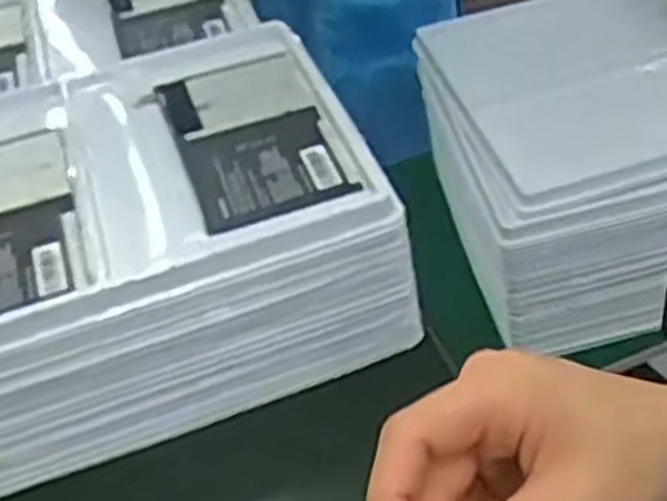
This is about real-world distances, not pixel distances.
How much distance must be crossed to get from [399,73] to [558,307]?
0.428 m

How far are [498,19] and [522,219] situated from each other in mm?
337

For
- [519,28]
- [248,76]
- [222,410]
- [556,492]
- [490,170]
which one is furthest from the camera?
[519,28]

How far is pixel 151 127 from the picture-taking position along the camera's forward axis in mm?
614

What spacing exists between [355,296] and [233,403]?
0.323 ft

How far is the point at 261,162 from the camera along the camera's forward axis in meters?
0.568

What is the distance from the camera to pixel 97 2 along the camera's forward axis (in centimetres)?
79.5

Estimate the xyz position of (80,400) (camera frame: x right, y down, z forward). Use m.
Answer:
(-0.137, 0.083, 0.533)

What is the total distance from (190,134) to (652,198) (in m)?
0.384

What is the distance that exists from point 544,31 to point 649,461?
80.6 centimetres

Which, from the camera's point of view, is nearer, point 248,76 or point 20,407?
point 20,407

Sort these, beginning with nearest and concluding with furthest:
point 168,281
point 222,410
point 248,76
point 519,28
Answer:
point 168,281
point 222,410
point 248,76
point 519,28

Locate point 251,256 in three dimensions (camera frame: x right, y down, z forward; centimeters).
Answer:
(-4.3, 0.4, 51.7)

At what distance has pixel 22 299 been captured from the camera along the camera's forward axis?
1.676 feet

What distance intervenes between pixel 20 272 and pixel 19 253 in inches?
0.65

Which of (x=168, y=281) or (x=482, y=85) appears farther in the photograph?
(x=482, y=85)

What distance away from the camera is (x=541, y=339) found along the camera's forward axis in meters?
0.817

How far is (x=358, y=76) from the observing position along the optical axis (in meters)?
1.130

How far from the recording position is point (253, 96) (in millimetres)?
625

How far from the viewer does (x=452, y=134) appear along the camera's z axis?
33.49 inches

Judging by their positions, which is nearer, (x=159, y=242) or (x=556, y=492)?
(x=556, y=492)

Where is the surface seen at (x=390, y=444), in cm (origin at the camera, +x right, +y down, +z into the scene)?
(1.9, 6.3, 29.9)

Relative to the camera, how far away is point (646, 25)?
1.019 m
